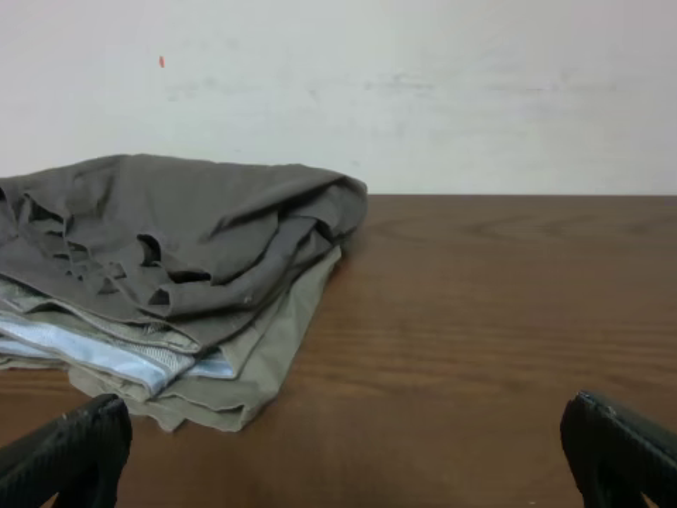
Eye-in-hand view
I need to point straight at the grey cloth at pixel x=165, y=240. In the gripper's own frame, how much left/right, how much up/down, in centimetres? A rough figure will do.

left by 12, then down by 5

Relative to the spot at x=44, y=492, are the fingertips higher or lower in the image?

higher

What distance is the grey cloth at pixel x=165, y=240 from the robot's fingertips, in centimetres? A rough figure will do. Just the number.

24

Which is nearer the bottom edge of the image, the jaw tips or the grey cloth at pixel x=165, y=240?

the jaw tips

